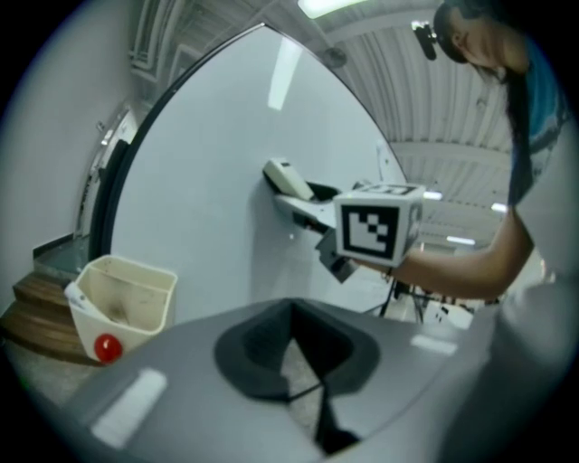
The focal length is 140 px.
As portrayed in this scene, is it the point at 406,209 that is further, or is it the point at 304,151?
the point at 304,151

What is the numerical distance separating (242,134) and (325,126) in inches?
9.40

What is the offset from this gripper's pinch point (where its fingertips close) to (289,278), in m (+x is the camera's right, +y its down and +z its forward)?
(-0.011, 0.046, 0.172)

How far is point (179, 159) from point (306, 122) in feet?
0.930

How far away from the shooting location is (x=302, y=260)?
0.297 m

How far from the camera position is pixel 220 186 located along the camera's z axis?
0.648ft

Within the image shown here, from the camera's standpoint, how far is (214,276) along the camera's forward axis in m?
0.201

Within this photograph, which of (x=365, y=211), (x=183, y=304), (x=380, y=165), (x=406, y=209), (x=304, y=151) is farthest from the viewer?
(x=380, y=165)

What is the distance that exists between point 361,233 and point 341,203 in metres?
0.032

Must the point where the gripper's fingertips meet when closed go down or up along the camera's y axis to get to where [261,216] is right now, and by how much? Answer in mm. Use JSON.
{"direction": "up", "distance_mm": 80}

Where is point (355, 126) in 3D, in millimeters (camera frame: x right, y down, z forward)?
(231, -383, 395)

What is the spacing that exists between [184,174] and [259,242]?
0.543 feet

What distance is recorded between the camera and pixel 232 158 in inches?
7.95

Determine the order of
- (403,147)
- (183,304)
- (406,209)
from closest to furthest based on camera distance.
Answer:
(406,209)
(183,304)
(403,147)

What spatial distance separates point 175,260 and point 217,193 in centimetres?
12.4

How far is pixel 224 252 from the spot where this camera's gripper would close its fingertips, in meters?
0.154

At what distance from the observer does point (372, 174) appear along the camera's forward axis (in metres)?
0.466

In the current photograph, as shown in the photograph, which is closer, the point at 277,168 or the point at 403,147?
the point at 277,168

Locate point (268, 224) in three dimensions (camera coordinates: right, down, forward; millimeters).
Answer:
(-42, -13, 247)

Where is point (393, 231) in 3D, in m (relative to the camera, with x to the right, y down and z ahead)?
(0.081, 0.000, 0.093)

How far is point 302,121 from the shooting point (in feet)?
0.892

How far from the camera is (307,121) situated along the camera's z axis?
0.279 metres

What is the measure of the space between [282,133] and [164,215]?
0.865 feet

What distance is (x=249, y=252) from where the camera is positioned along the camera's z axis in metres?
0.231

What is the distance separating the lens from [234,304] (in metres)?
0.220

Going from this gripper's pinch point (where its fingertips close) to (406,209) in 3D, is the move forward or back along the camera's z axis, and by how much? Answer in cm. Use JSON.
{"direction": "back", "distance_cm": 2.9}

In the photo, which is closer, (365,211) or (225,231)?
(365,211)
